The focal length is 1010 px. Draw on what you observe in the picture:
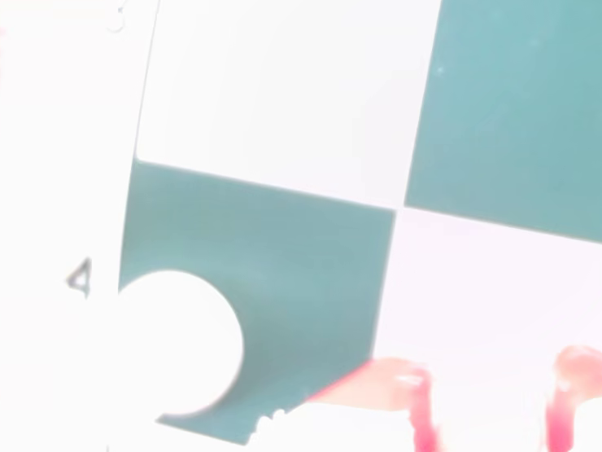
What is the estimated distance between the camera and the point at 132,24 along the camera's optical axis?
0.435 ft

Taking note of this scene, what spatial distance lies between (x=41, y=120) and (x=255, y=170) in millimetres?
33

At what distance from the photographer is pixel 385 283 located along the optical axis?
0.423 feet

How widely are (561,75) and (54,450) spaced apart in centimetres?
9.2

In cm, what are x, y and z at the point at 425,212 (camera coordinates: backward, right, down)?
(-12.7, 1.6, -0.2)

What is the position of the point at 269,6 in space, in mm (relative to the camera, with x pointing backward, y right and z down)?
(-128, -4, -28)

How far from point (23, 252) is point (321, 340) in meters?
0.045

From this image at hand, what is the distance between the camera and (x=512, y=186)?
12.3cm

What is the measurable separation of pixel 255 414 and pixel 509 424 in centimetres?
3.4

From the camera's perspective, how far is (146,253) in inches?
5.38

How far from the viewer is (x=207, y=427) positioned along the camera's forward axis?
0.453 ft

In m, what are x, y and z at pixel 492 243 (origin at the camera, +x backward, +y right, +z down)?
(-0.125, 0.024, 0.002)

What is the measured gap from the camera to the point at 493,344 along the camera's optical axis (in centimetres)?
12.7

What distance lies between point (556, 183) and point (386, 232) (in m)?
0.022

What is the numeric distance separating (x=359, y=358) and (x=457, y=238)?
0.021 meters

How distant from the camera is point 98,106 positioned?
13.5cm

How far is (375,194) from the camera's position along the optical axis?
0.419 feet

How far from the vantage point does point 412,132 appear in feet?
0.412
